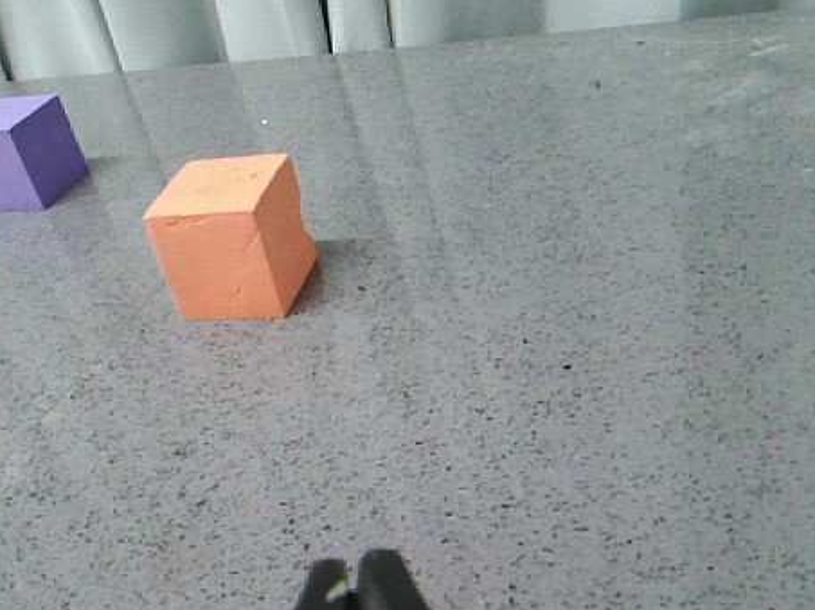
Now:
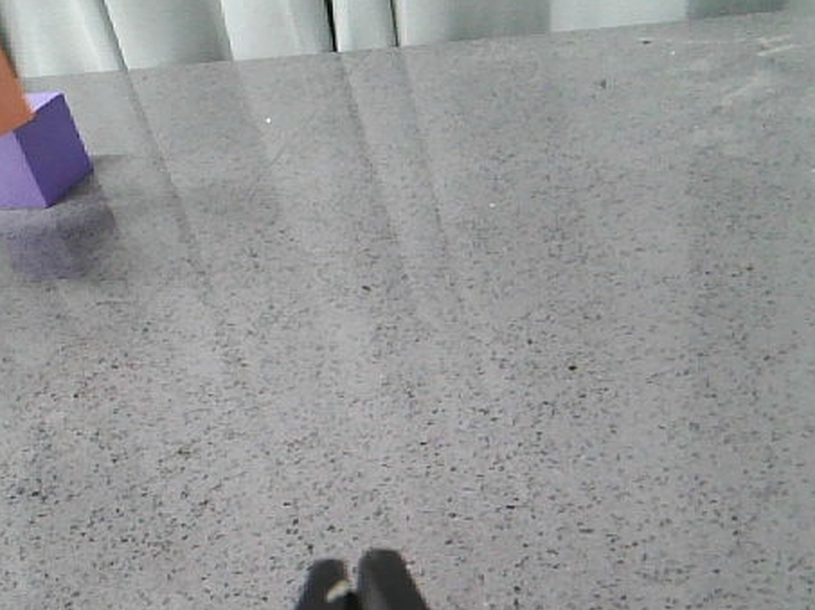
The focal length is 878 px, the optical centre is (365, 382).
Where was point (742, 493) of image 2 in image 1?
[735, 491]
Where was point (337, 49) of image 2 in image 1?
[332, 51]
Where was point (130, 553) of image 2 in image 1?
[127, 553]
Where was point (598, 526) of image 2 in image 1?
[592, 524]
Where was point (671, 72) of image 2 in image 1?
[666, 73]
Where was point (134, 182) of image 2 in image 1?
[130, 184]
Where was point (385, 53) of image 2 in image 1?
[381, 54]
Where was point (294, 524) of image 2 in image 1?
[290, 524]
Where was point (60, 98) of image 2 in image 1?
[56, 100]
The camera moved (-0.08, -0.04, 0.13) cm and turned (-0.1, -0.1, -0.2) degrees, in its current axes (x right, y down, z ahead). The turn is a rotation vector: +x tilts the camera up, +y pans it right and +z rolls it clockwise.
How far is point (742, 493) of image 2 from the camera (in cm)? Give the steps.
Match in image 1: (735, 491)
Lens distortion: small
Without the rotation = (735, 491) rotated by (0.1, 0.1, 0.2) degrees = (736, 491)
Disparity in x = 736 - 742 = -6 px, too small to triangulate
Depth ~ 28.9 cm
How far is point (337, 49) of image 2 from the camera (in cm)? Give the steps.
Match in image 1: (332, 51)
Lens distortion: small
Without the rotation = (332, 51) rotated by (0.1, 0.1, 0.2) degrees = (335, 49)
Disparity in x = 335 - 337 = -2 px, too small to triangulate
Depth ~ 78.0 cm
